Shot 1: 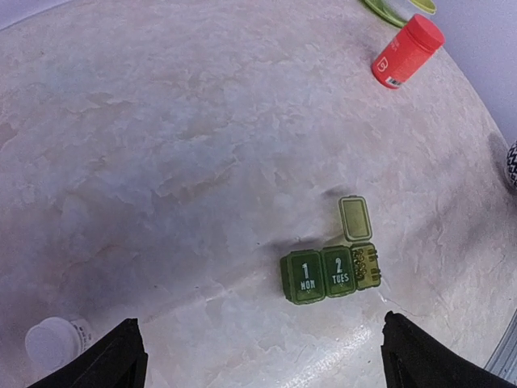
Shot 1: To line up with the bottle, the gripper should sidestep right.
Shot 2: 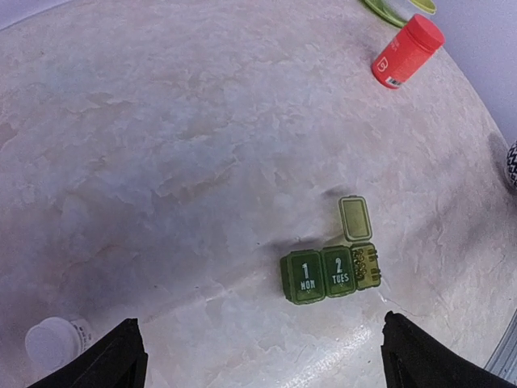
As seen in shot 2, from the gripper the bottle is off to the right.
